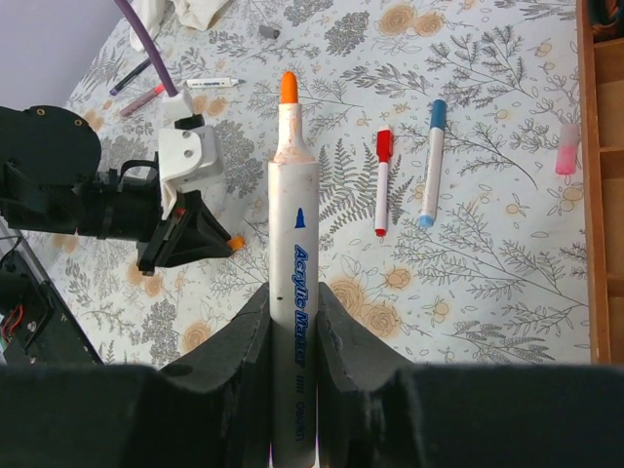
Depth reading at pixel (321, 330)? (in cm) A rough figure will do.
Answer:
10 centimeters.
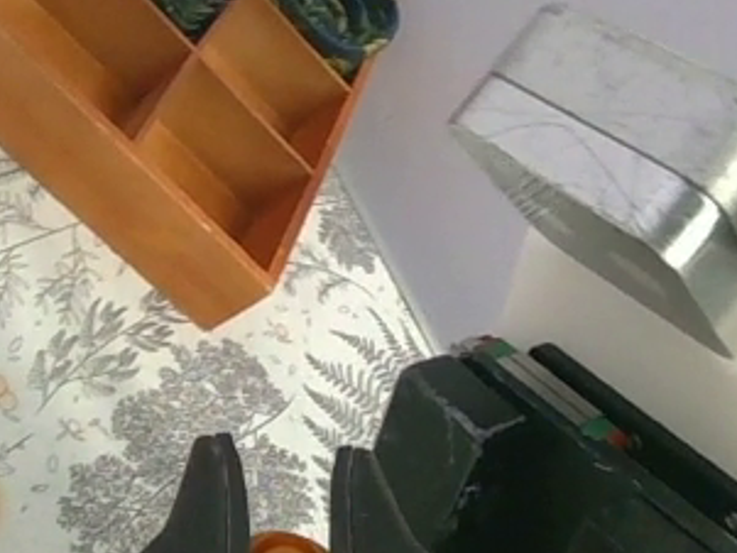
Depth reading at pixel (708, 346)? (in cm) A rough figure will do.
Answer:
15 centimeters.
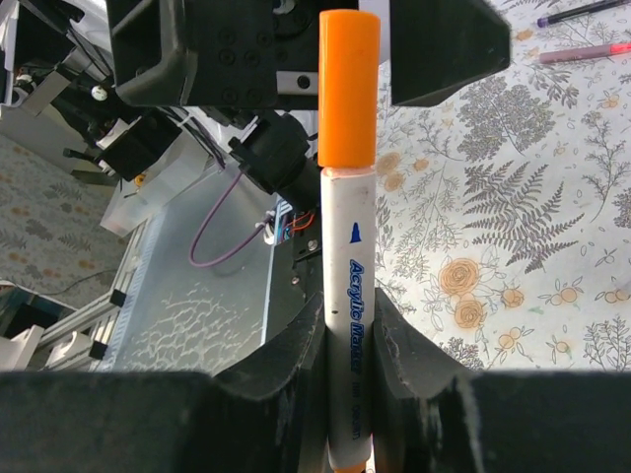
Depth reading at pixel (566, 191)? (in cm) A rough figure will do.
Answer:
37 centimeters.
